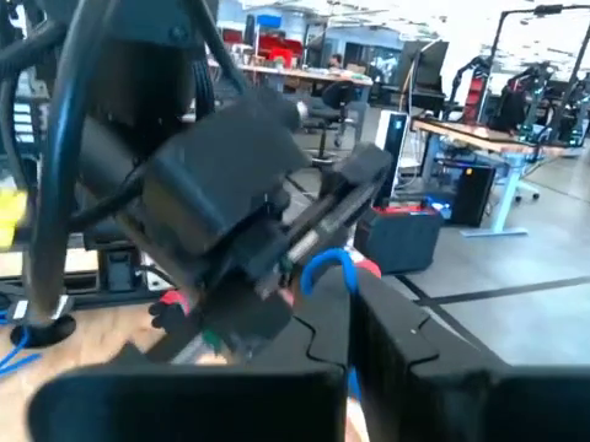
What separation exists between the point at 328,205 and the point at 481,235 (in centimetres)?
324.5

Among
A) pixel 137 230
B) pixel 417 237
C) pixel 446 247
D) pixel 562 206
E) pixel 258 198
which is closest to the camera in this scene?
pixel 258 198

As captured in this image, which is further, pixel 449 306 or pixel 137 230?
pixel 449 306

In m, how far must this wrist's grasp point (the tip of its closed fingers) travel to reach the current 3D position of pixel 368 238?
2.14

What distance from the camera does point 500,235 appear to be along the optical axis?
314.8 cm

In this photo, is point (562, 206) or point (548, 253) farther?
point (562, 206)

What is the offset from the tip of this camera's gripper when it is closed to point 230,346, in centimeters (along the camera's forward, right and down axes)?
(5.6, -4.1, 3.4)

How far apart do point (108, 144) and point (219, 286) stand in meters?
0.08

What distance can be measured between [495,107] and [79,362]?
377.7 cm

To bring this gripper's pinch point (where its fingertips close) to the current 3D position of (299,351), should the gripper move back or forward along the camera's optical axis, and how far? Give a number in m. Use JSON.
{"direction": "back", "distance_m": 0.048}

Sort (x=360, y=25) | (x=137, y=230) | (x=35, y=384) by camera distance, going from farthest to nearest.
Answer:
(x=360, y=25)
(x=35, y=384)
(x=137, y=230)

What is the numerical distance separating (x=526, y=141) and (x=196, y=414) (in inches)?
136.97

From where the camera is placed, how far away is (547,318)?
6.808 feet

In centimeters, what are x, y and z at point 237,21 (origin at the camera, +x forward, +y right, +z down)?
(486.1, -69.5, -245.5)

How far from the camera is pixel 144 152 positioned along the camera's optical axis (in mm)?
175

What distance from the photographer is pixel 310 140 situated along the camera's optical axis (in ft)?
15.92

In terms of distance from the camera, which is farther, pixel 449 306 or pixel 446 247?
pixel 446 247

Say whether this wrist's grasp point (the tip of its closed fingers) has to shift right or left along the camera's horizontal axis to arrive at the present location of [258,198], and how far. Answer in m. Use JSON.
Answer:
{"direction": "left", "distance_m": 0.028}

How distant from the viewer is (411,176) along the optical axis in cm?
378.8

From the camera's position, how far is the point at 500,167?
3147mm

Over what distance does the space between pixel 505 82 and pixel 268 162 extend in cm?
393.7

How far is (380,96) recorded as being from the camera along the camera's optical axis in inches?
182.18

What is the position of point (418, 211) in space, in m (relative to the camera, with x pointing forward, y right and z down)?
(2.308, 0.732, -0.055)

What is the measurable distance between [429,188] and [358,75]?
1.84 meters

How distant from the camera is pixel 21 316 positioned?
47.5 cm

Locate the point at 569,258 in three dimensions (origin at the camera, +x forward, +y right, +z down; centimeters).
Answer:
(285.9, 205.9, 28.1)

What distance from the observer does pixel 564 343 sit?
1895 millimetres
